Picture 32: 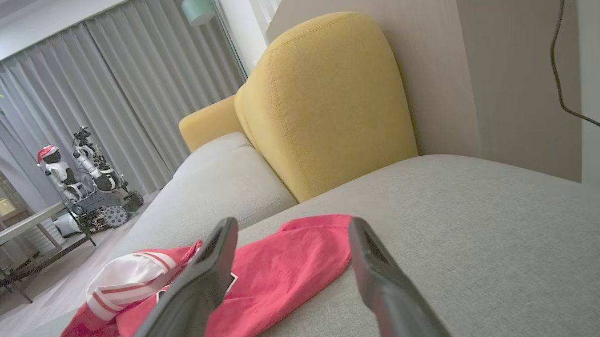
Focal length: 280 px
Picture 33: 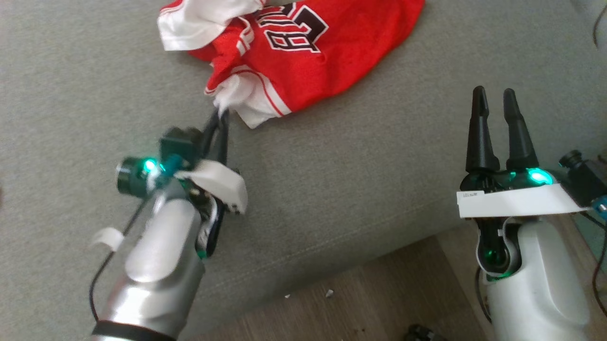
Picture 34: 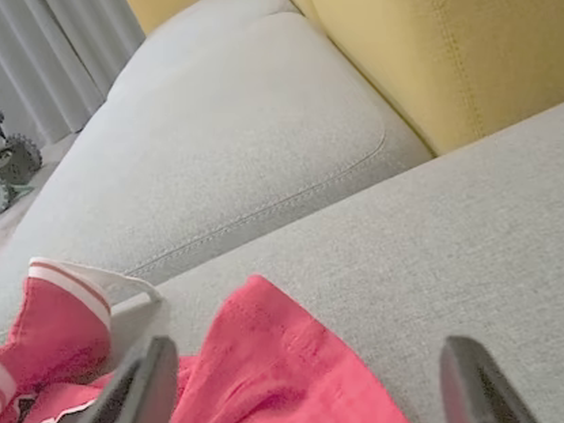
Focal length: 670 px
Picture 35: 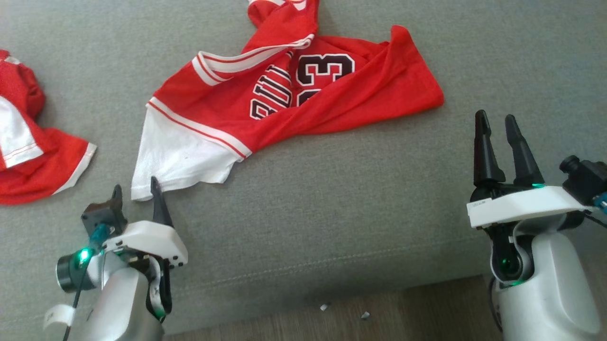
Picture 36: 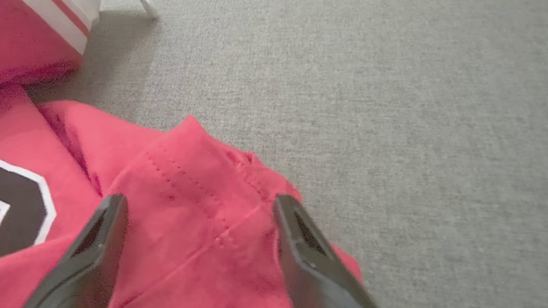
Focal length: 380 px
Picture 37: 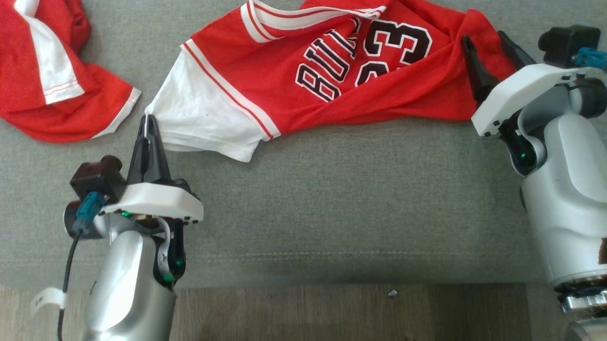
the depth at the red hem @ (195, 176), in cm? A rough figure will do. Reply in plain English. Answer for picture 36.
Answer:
Maybe 11 cm.
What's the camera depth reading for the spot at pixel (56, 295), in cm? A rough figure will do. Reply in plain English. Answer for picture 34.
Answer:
Somewhere near 35 cm.
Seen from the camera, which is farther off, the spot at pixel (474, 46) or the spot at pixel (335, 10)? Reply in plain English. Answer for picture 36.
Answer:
the spot at pixel (335, 10)
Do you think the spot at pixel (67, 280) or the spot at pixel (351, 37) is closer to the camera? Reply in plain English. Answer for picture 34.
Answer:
The spot at pixel (67, 280), it seems.
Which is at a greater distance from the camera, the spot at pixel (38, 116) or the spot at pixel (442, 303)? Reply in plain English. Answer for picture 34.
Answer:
The spot at pixel (38, 116) is further.
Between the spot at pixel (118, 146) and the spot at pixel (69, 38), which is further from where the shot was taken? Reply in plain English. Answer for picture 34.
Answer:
I'd go with the spot at pixel (69, 38).
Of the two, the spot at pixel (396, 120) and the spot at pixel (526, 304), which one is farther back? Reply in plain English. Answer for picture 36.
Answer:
The spot at pixel (396, 120) is the farther one.
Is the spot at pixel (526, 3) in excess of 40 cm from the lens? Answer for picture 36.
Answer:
no
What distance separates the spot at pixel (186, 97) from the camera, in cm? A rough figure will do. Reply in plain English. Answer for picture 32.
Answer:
Approximately 355 cm.
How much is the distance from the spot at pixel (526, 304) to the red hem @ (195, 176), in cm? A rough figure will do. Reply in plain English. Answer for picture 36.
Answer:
Just about 11 cm.
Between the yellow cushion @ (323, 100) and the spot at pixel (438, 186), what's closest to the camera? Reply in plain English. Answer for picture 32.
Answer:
The closer one is the spot at pixel (438, 186).
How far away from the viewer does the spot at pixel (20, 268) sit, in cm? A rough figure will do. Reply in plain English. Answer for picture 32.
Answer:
Depth: 223 cm.
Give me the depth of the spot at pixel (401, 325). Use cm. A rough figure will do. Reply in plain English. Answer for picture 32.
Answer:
7 cm or so.
